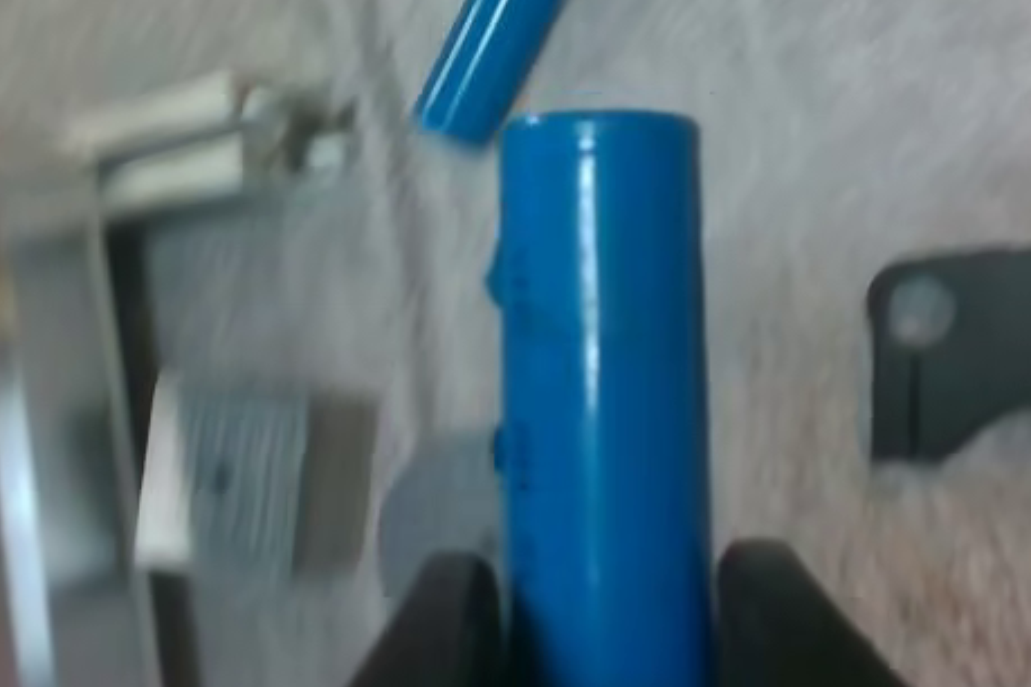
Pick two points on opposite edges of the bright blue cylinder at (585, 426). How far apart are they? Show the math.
True size ~ 1.5 cm
Opposite edges: (498, 429), (705, 424)
Size in the image = sqrt((705 - 498)**2 + (429 - 424)**2) = 207 px
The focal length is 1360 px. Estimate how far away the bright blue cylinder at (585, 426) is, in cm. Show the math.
Depth = focal length * true size / size in the image = 1360 * 1.5 / 207 = 9.9 cm
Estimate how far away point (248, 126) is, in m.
0.307
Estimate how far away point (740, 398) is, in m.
0.279
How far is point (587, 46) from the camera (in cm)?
29.9
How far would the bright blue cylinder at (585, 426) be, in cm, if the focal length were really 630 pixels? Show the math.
Depth = focal length * true size / size in the image = 630 * 1.5 / 207 = 4.6 cm
